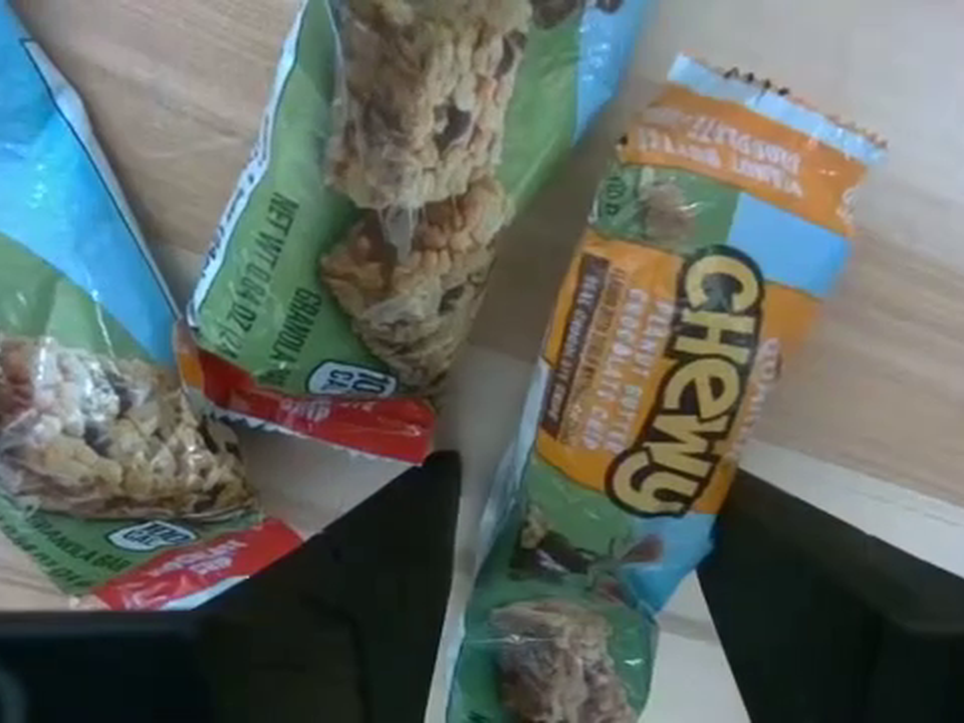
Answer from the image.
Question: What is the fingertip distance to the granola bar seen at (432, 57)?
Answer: 2.7in

